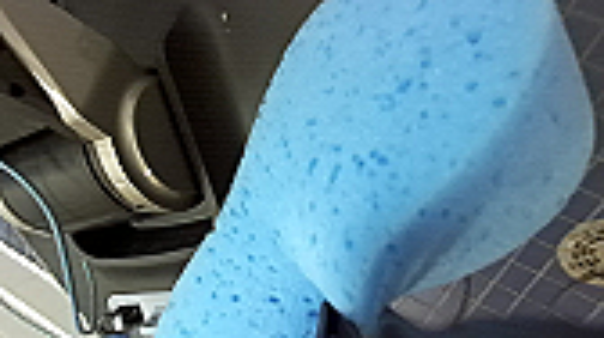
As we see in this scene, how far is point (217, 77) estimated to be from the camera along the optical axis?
27.3 centimetres

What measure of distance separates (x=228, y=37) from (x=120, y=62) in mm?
90

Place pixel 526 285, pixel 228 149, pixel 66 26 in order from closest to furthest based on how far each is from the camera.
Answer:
1. pixel 66 26
2. pixel 228 149
3. pixel 526 285

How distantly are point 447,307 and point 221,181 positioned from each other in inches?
21.19

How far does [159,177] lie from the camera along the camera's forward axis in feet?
0.79

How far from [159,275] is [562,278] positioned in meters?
0.63

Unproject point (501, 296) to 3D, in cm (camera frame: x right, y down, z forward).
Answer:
(37.4, 22.4, 56.0)

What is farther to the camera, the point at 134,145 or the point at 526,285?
the point at 526,285

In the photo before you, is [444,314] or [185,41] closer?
[185,41]

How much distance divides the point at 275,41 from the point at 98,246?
0.30m

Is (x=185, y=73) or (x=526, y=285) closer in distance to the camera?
(x=185, y=73)

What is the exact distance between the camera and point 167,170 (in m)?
0.25

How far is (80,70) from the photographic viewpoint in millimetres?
208

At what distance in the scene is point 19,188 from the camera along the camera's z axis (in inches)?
10.21

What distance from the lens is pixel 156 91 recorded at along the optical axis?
25.2cm

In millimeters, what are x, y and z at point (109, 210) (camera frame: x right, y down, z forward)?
(-147, 31, 250)

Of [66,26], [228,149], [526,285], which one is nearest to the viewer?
[66,26]

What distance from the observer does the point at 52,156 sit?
0.24 meters

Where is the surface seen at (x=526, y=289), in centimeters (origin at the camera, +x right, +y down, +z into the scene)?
(40.9, 20.6, 54.6)

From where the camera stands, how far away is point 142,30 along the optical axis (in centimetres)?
31.9

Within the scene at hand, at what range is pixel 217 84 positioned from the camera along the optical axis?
273mm

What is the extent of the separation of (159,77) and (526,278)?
0.64m

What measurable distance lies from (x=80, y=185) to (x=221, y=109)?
0.407ft
